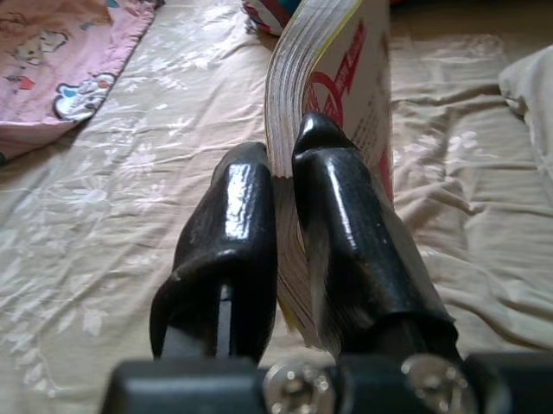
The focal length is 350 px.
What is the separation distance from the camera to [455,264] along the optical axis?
412mm

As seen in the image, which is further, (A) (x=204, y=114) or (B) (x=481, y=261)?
(A) (x=204, y=114)

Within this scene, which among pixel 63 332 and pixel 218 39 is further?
pixel 218 39

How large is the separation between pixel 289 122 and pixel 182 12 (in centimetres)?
110.5

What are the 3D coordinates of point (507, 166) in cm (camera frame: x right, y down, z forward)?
(33.3, -5.5, 48.3)

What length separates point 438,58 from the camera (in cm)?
64.7

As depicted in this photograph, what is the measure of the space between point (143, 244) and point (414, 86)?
1.746ft

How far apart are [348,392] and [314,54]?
84 millimetres

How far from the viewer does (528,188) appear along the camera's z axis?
17.88 inches

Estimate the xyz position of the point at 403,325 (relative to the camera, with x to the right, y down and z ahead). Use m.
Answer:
(0.026, 0.024, 0.068)

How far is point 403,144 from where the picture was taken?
21.46 inches

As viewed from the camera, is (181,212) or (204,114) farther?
(204,114)

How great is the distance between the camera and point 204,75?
2.580ft

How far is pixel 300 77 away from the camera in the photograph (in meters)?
0.092

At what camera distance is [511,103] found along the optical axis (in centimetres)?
53.1

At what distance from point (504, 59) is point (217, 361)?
745 mm

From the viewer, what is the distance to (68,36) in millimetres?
1007
